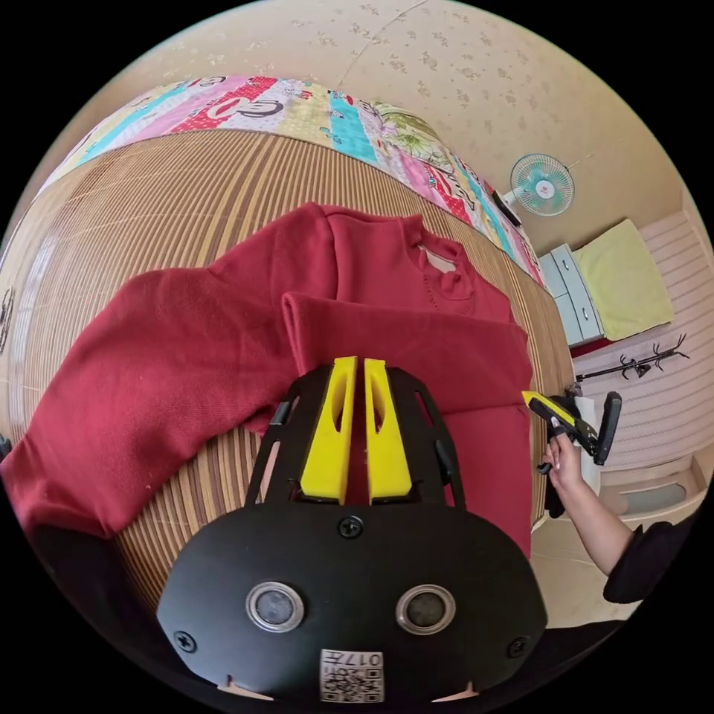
<question>How far away does pixel column 189, row 404 sit from the point where this was shot in centimeters?</question>
<answer>approximately 10.3 cm</answer>
<question>pixel column 244, row 404 further from lens than pixel column 259, row 197
Return a boolean.</question>
<answer>false</answer>
<question>Depth estimate for pixel column 413, row 254, please. [centimeters]</question>
<answer>approximately 23.3 cm</answer>
<question>Where along the depth axis is pixel column 378, row 181, counting from the camera in centimeters?</question>
<answer>approximately 28.9 cm</answer>
<question>checking depth order, pixel column 447, row 193 or pixel column 190, row 390 nearer the camera?</question>
<answer>pixel column 190, row 390</answer>
